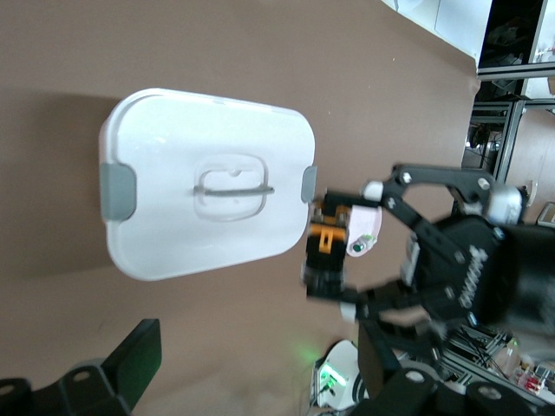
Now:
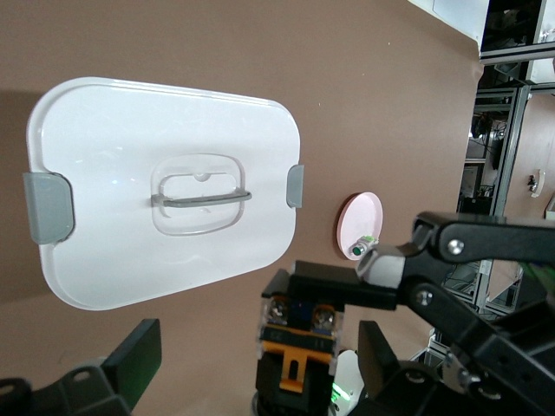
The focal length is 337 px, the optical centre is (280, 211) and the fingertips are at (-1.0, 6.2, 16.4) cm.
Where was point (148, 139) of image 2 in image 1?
[195, 140]
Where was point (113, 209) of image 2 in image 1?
[165, 196]
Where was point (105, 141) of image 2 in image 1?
[163, 140]
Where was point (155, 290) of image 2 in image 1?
[192, 266]
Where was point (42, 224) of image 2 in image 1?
[113, 204]
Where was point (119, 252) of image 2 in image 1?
[167, 232]
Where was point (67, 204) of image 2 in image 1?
[131, 190]
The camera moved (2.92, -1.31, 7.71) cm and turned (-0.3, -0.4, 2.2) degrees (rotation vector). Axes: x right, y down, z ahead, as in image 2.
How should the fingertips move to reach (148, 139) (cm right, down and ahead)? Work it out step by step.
Same point in image 1: (195, 140)
Lens distortion: small
With the camera's turn undone = (195, 140) rotated by (0.3, 0.4, -2.2) degrees = (195, 142)
Shift in x = 195 - 148 = 47 px
Pixels from centre = 195 - 280 = -85 px
Depth = (focal length · move right - pixels from centre · move ahead) / shift = (337 · 2.92 - (-85) · 7.71) / 47 = (984.04 - (-655.35)) / 47 = 1639.39 / 47 = 34.9 cm
Right of the camera = (x - centre x) · depth / focal length = (148 - 280) · 34.9 / 337 = -13.7 cm
Down from the camera = (y - centre y) · depth / focal length = (139 - 211) · 34.9 / 337 = -7.5 cm
Offset = (right, down, depth) - fingertips = (-13.7, -7.5, 34.9) - (-1.0, 6.2, 16.4) = (-12.7, -13.7, 18.5) cm
Between the fingers? no
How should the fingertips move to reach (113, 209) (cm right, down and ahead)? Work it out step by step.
Same point in image 1: (165, 196)
Lens distortion: small
With the camera's turn undone = (165, 196) rotated by (0.3, 0.4, -2.2) degrees = (167, 199)
Shift in x = 167 - 113 = 54 px
Pixels from centre = 167 - 280 = -113 px
Depth = (focal length · move right - pixels from centre · move ahead) / shift = (337 · 2.92 - (-113) · 7.71) / 54 = (984.04 - (-871.23)) / 54 = 1855.27 / 54 = 34.4 cm
Right of the camera ≈ -17.2 cm
Down from the camera ≈ -0.2 cm
Offset = (right, down, depth) - fingertips = (-17.2, -0.2, 34.4) - (-1.0, 6.2, 16.4) = (-16.2, -6.4, 18.0) cm
Between the fingers? no
